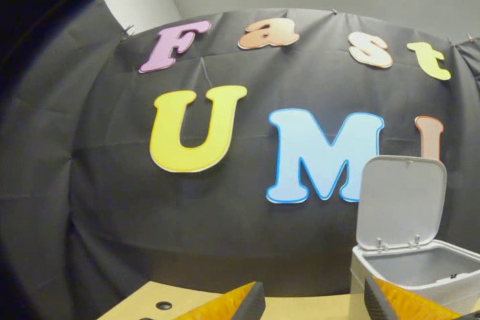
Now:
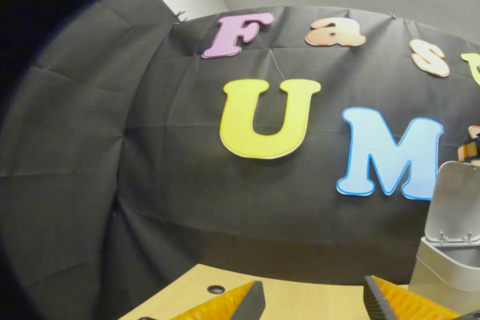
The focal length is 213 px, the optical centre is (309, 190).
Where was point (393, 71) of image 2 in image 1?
[327, 67]
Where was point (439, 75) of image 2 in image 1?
[380, 66]
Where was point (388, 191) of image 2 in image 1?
[325, 195]
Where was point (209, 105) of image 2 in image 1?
[142, 121]
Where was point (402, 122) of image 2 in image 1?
[336, 120]
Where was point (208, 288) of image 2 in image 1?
[157, 305]
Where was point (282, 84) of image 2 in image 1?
[208, 93]
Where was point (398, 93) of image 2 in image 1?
[333, 89]
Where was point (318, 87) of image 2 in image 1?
[244, 91]
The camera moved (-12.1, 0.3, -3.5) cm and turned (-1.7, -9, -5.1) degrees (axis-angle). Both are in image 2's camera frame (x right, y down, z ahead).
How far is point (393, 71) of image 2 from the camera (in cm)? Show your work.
In image 1: (327, 67)
Lens distortion: too large to triangulate
Depth ≈ 73.2 cm
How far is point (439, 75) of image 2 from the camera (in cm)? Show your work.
In image 1: (380, 66)
Lens distortion: too large to triangulate
Depth ≈ 74.4 cm
